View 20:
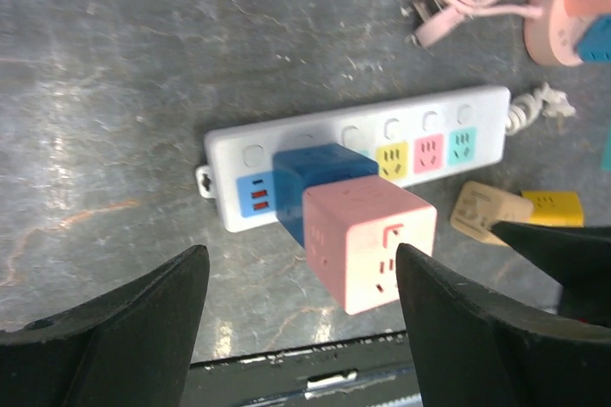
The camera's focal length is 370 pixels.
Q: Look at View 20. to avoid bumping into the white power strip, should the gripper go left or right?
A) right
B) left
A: B
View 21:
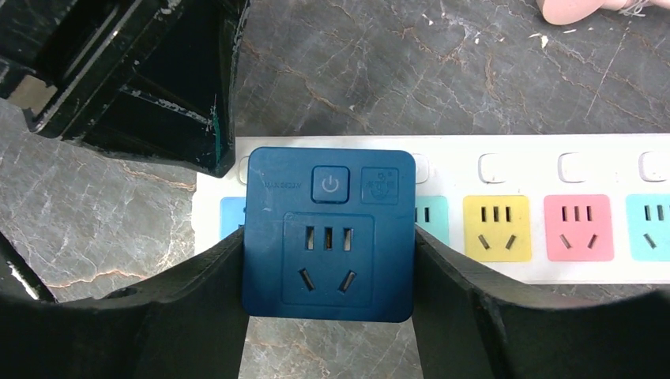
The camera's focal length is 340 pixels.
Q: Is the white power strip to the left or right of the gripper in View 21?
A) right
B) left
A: A
